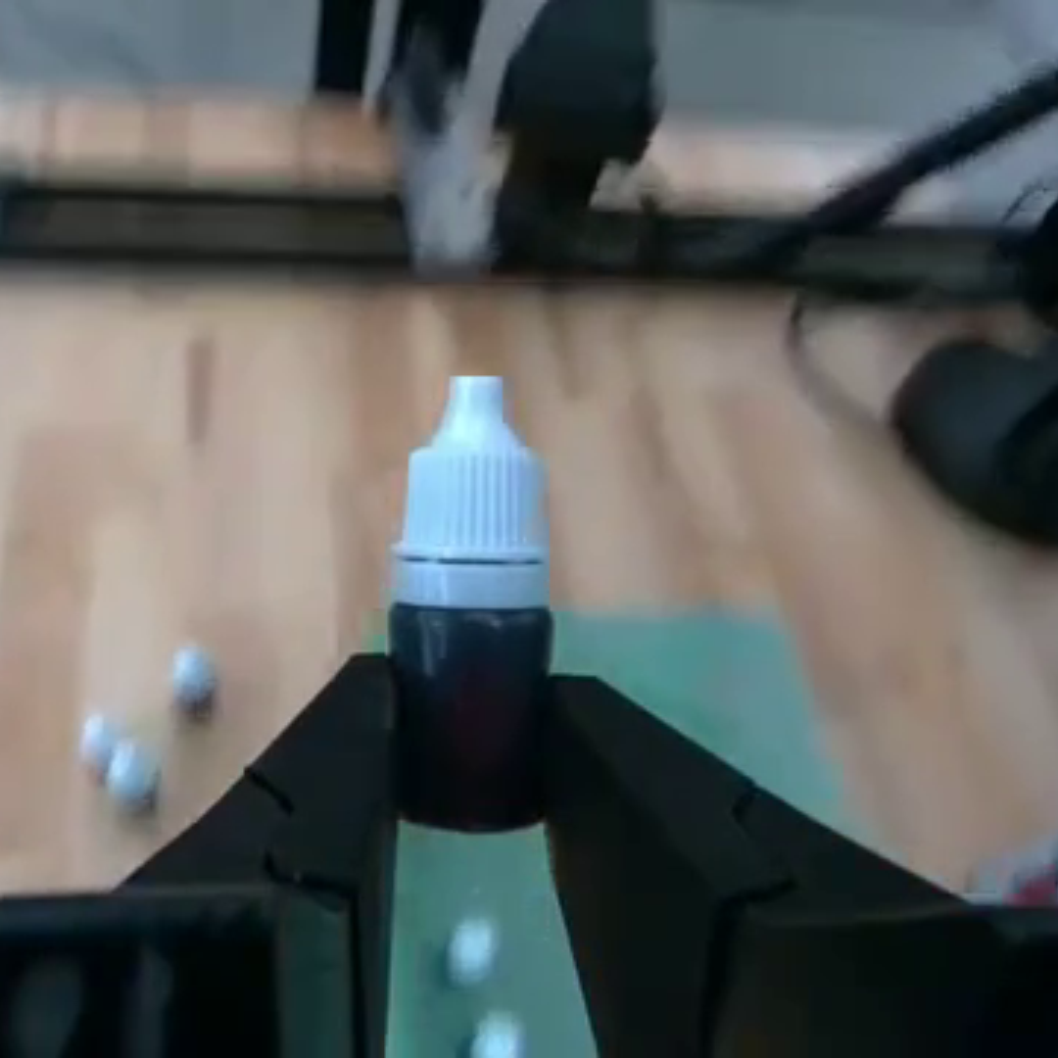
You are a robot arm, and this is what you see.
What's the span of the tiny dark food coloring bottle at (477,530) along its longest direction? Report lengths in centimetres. 4.9
